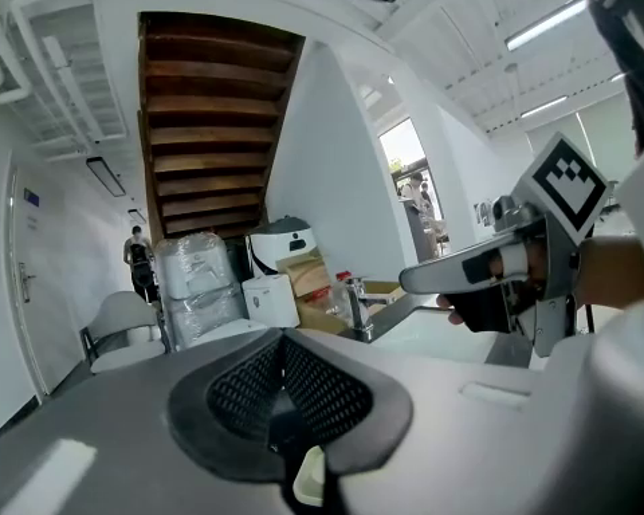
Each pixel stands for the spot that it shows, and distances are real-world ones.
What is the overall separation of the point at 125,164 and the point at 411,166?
5940mm

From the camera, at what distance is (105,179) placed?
1618 millimetres

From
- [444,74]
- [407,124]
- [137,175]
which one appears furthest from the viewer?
[407,124]

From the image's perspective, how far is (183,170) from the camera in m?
1.517

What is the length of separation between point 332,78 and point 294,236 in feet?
4.319

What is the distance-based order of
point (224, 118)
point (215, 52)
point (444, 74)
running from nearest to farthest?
point (215, 52) < point (224, 118) < point (444, 74)

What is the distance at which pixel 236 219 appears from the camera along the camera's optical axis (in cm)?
244.0

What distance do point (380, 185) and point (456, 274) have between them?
1270mm

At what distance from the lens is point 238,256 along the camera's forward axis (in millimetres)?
2122

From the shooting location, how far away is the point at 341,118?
1.308 meters

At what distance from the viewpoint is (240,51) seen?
0.995 m

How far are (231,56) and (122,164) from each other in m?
2.457

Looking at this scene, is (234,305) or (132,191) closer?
(234,305)

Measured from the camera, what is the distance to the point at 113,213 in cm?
257.1

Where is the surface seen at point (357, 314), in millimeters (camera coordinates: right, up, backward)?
(116, -184, -663)

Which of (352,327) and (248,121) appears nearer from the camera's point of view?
(352,327)

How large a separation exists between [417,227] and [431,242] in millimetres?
320

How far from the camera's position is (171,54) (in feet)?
2.460

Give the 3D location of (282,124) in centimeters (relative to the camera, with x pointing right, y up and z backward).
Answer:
(-35.2, 131.9, -171.3)

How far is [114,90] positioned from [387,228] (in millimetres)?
2369

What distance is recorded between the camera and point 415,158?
4.567 meters

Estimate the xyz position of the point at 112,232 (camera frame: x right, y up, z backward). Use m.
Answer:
(-3.710, 0.324, -2.435)
